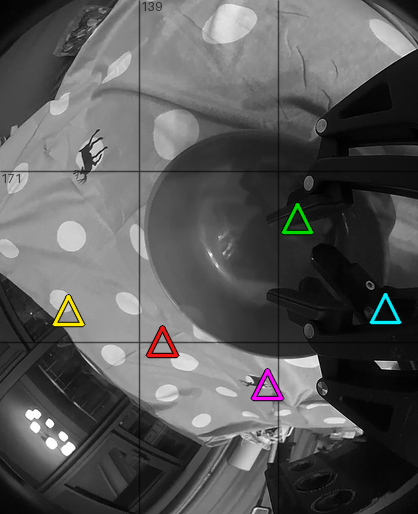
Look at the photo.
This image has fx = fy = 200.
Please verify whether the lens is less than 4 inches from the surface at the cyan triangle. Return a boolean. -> true
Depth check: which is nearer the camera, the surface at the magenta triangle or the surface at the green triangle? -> the surface at the green triangle
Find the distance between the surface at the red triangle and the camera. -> 16.7 inches
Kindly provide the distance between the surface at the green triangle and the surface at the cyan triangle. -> 2.5 inches
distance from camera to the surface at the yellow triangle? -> 14.8 inches
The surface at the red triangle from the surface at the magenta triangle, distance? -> 10.6 inches
